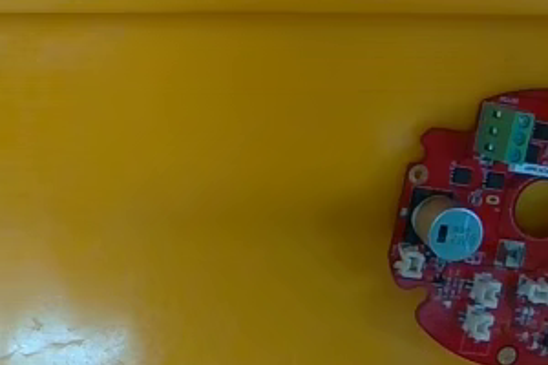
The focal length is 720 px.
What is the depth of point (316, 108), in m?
0.22
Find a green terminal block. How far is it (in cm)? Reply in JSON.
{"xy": [505, 134], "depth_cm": 21.6}
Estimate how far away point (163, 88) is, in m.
0.21
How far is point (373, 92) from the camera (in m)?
0.22
